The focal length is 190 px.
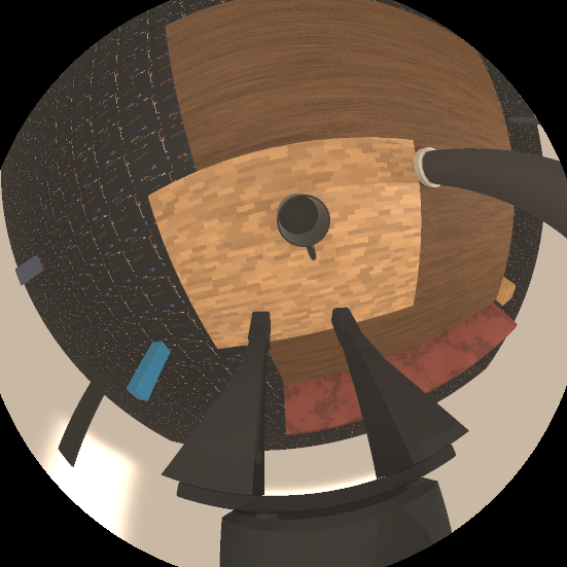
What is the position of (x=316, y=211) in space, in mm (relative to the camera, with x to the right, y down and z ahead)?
(59, -130, 319)

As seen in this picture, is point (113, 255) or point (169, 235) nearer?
point (169, 235)

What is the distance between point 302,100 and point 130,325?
1.821 m

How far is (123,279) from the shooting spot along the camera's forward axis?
101.9 cm

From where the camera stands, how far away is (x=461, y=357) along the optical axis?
0.419 meters

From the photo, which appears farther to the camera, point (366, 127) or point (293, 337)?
point (293, 337)

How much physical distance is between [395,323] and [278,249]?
39.3cm

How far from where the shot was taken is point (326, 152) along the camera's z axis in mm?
271

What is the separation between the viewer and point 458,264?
38.6 cm

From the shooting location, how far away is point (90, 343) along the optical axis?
54.43 inches

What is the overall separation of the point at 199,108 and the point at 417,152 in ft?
1.436

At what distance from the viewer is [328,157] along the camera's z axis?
0.905ft

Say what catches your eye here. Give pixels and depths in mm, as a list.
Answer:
- mug [303, 221]: 328 mm

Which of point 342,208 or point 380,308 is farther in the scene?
point 380,308

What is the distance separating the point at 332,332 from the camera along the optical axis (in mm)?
465

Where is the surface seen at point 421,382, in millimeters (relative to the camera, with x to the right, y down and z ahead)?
(440, 316, 431)

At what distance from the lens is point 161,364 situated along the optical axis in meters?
1.184

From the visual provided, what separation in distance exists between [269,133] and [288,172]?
8.2 centimetres
